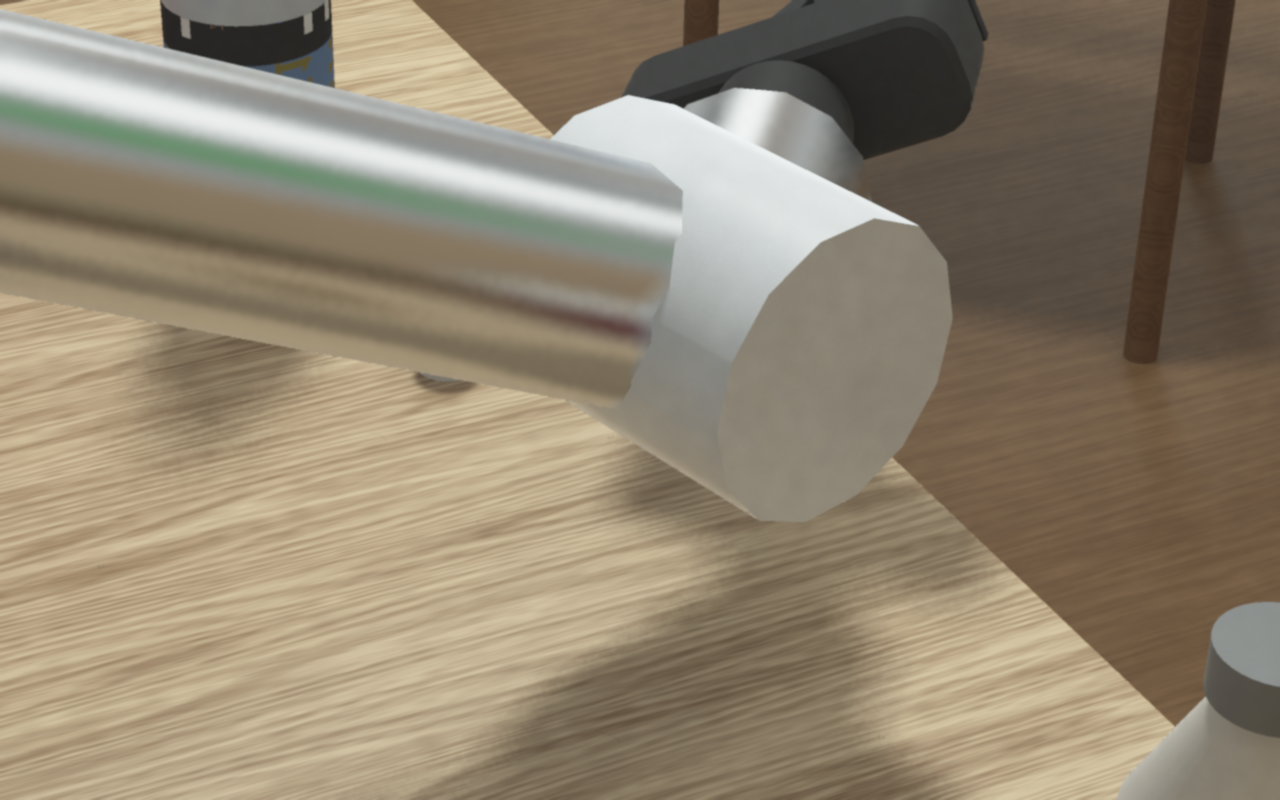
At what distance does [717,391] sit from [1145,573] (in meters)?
1.292

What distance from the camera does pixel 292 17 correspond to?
3.083 feet

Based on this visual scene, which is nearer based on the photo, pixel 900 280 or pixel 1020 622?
pixel 900 280

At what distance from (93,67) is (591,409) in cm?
18.1

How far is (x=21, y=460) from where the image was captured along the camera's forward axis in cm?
90.9

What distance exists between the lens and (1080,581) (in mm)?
1936

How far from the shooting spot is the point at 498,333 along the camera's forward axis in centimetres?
70.7

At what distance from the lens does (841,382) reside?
0.738 m

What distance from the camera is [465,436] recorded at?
0.927 m

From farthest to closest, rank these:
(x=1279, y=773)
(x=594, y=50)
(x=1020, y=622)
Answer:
(x=594, y=50) → (x=1020, y=622) → (x=1279, y=773)

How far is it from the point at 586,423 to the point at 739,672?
14.8 centimetres

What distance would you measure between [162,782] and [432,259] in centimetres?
18.4

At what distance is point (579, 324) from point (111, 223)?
0.420ft

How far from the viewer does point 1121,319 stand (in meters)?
2.258

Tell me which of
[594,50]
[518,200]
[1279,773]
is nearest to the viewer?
[1279,773]

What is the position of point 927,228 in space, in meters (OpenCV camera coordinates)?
(0.254, -0.151, 2.388)

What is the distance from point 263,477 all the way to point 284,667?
0.345 feet

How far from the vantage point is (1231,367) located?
2.194m

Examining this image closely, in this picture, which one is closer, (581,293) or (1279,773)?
(1279,773)

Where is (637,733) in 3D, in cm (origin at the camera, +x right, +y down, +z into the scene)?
(-0.1, 9.8, 79.2)

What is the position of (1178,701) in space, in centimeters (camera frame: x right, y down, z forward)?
(36.2, 20.3, 182.0)

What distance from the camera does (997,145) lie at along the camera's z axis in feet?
8.304

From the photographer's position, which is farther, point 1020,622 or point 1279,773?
point 1020,622
